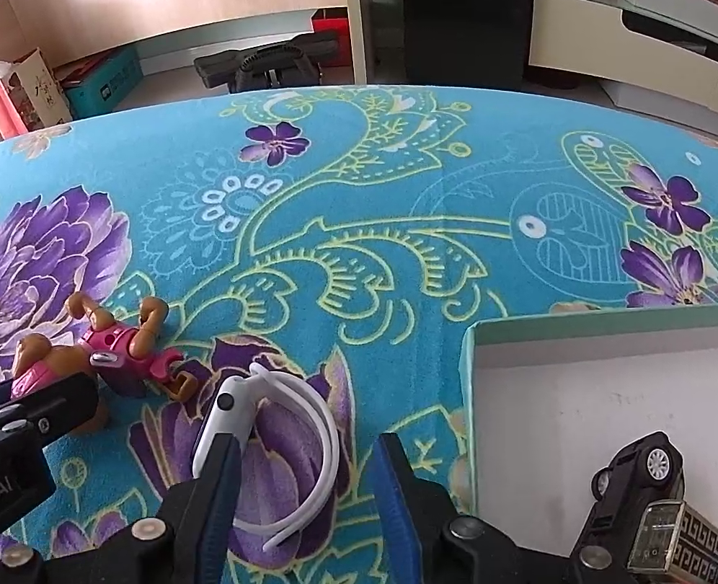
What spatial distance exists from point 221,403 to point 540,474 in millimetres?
115

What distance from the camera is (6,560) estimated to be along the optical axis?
4.9cm

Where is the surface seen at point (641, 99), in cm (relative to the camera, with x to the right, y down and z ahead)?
(89.8, -61.5, 108.5)

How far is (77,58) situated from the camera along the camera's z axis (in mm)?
1185

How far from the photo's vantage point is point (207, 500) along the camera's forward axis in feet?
0.264

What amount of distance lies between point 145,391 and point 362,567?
0.369 ft

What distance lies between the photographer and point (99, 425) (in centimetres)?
15.6

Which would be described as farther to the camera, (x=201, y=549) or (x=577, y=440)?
(x=577, y=440)

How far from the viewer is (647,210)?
0.218 metres

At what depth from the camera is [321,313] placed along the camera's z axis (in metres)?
0.190

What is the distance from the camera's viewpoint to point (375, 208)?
22.2 centimetres

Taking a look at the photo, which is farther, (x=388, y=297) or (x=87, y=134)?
(x=87, y=134)

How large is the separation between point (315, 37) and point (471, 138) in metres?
1.101

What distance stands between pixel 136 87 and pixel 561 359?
5.628 feet

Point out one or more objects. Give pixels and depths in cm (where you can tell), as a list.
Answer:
- black toy car (636, 472): 11.0 cm
- patterned lighter-like block (694, 548)
- white smartwatch (276, 443): 15.7 cm

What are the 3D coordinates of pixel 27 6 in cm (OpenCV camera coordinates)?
(-108.9, -105.5, 97.2)

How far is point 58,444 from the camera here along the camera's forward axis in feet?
0.501

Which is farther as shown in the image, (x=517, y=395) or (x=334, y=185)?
(x=334, y=185)
